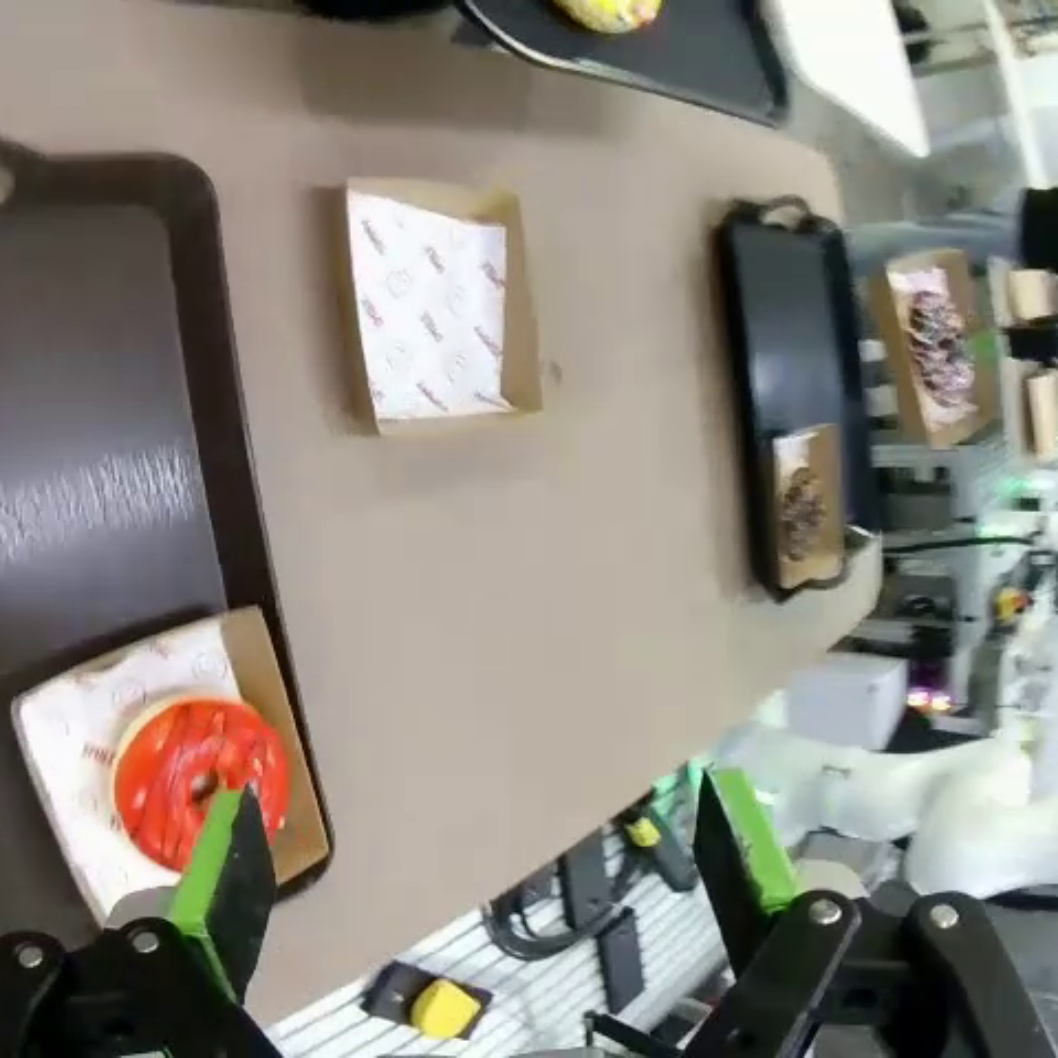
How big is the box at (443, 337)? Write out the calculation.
True size ≈ 14.9 cm
Edge pixels: (424, 182), (455, 425)
Size in pixels = sqrt((455 - 424)^2 + (425 - 182)^2) = 245 px
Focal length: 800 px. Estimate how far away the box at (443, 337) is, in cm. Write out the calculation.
Depth = focal length * true size / size in pixels = 800 * 14.9 / 245 = 48.7 cm
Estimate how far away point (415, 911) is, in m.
0.487
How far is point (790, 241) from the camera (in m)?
0.785
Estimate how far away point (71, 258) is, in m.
0.322
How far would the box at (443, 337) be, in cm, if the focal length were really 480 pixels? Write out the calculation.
Depth = focal length * true size / size in pixels = 480 * 14.9 / 245 = 29.2 cm
